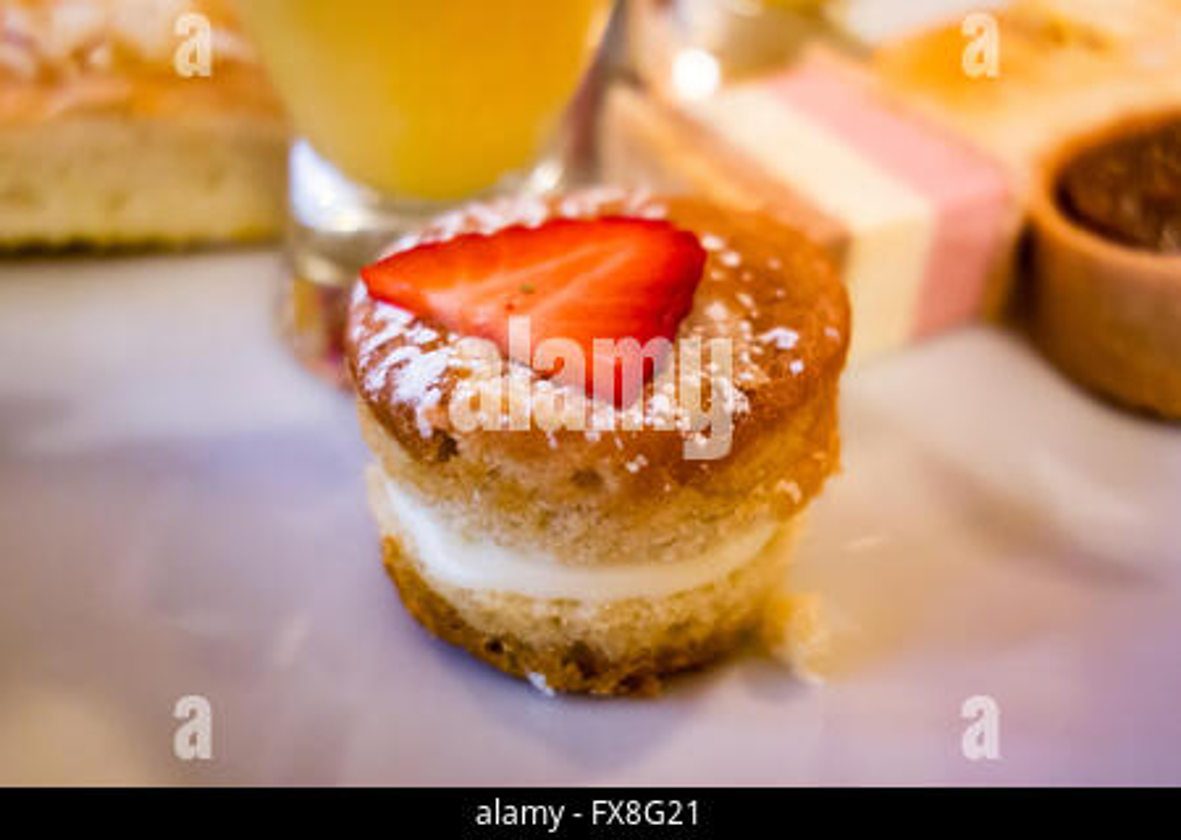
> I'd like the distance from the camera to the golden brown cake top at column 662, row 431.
17.2 cm
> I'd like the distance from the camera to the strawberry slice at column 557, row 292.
18.1 cm
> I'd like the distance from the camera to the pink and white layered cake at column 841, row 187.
22.7 cm
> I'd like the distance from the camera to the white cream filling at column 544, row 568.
17.9 cm
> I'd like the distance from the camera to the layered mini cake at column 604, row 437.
17.2 cm
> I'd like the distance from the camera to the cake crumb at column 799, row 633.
19.2 cm
